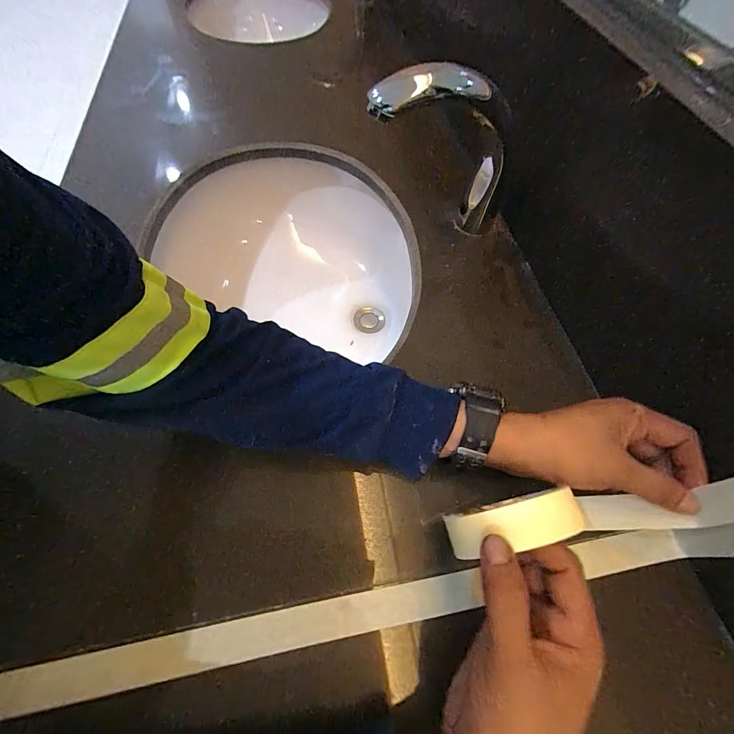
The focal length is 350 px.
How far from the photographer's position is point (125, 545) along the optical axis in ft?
0.911

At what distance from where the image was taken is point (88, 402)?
0.234 meters

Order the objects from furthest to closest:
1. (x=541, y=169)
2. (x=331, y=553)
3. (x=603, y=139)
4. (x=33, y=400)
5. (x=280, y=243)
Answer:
(x=280, y=243)
(x=541, y=169)
(x=603, y=139)
(x=331, y=553)
(x=33, y=400)

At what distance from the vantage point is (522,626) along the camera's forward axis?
0.173 meters

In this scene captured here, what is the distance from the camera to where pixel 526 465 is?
25.4 centimetres

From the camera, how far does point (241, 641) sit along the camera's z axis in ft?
0.796

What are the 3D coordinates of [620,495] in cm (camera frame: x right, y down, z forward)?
(19.5, 9.9, 26.5)

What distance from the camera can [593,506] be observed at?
10.53 inches

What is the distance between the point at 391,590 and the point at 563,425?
0.178m

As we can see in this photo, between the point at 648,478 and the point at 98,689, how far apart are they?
0.393m

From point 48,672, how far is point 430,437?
11.90 inches

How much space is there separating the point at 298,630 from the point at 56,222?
297 mm

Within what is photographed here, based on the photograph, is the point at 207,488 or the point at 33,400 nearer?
the point at 33,400

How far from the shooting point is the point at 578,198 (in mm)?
396

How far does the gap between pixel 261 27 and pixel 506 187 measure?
99.7cm

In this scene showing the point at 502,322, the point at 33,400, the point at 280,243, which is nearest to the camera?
the point at 33,400

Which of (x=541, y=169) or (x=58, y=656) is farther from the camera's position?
(x=541, y=169)

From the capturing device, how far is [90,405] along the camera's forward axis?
0.235 meters

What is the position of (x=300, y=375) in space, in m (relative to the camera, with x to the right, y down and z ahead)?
(-0.049, 0.007, 0.258)

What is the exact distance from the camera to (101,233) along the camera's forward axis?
0.197 m

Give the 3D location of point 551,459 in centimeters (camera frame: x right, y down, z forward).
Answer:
(13.2, 6.6, 24.6)

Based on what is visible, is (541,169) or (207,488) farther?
(541,169)

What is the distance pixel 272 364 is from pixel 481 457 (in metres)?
0.171
